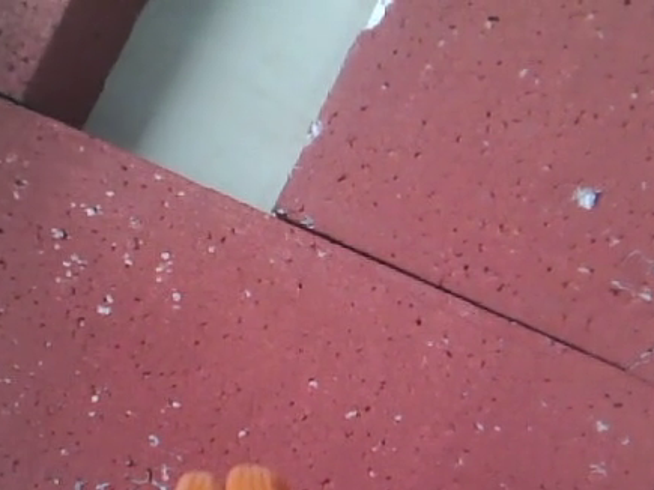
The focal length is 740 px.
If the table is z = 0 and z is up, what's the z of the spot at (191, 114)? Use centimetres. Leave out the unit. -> 0.0
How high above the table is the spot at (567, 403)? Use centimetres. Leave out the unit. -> 4.6
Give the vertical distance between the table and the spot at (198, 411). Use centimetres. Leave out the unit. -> 4.6
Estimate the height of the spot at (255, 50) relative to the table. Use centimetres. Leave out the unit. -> 0.0
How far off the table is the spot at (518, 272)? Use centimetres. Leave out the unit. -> 4.5
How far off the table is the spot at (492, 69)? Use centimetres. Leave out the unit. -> 4.4
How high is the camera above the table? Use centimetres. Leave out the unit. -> 26.3
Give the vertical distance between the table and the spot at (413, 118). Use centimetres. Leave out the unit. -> 4.4
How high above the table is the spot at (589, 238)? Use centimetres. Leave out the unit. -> 4.5
